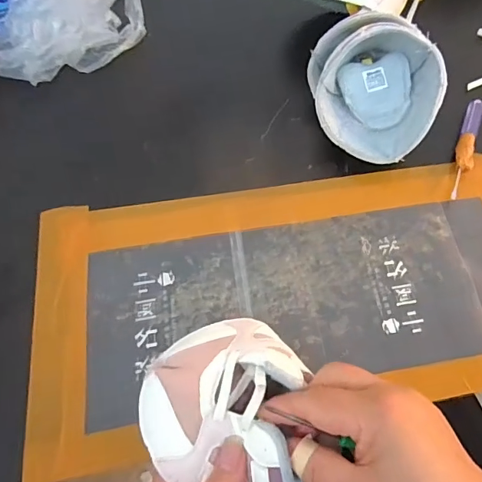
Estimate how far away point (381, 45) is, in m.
0.38
